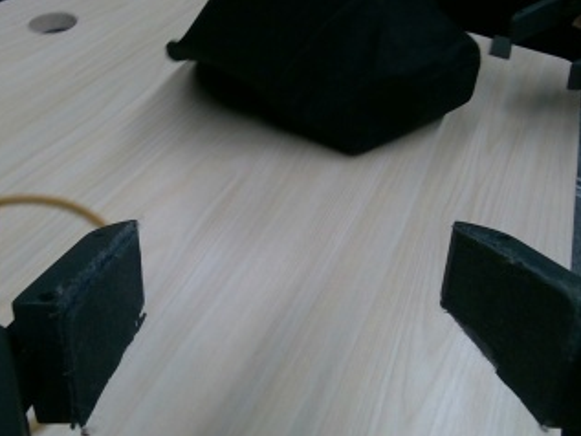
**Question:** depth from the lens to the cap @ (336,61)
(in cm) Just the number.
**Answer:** 28.6

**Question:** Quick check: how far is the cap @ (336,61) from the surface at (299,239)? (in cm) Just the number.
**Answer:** 13.0

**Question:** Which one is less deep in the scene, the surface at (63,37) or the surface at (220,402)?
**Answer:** surface at (220,402)

